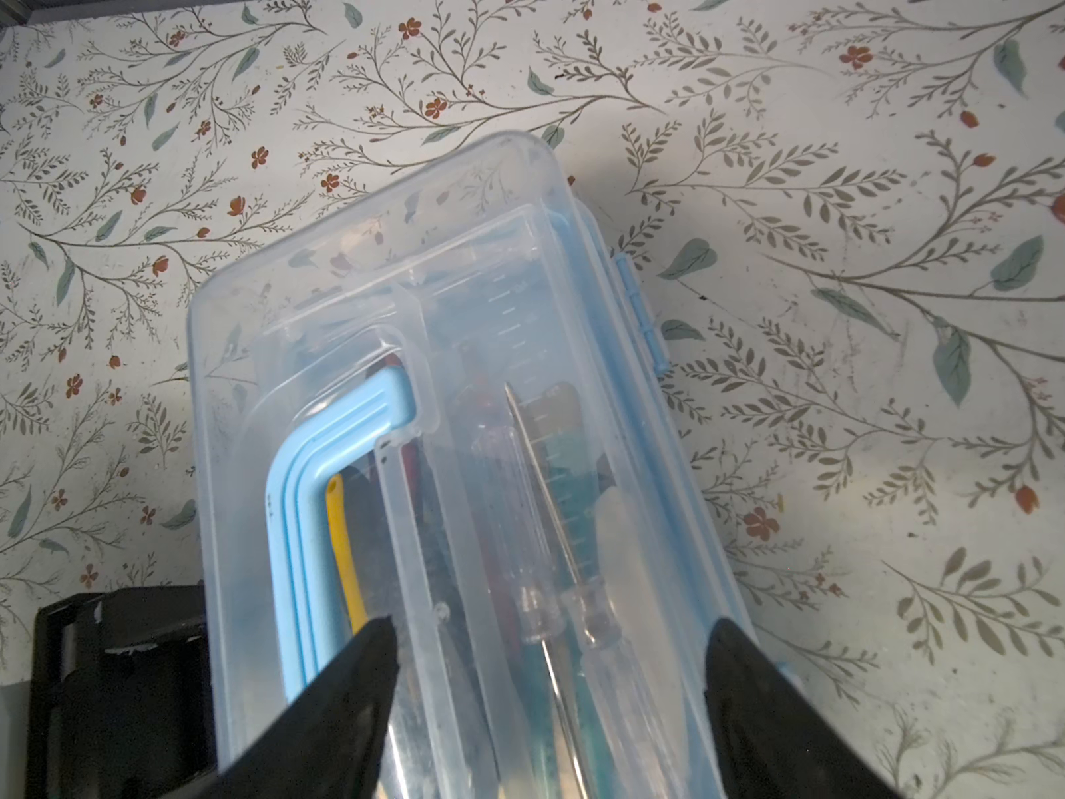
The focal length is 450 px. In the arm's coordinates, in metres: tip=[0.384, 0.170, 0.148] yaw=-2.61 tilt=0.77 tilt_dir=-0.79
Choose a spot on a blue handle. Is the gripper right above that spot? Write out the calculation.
Blue handle: at (340, 434)
Spot straight below the gripper: (609, 575)
Error right in the picture: about -0.065 m
Error up in the picture: about 0.047 m
Picture right, in the arm's axes = (cos(yaw), sin(yaw)) = (cos(-2.61), sin(-2.61)) = (-0.862, -0.507)
Picture up, in the arm's axes = (-sin(yaw), cos(yaw)) = (0.507, -0.862)
Move = error right * picture right + error up * picture up = -0.065 * (-0.862, -0.507) + 0.047 * (0.507, -0.862) = (0.080, -0.008) m
New position = tip + move = (0.384, 0.170) + (0.080, -0.008) = (0.464, 0.162) m
Distance to move = sqrt(0.080^2 + (-0.008)^2) = 0.080 m
Lined up (within 0.02 m)? 0.080 >= 0.02, so no
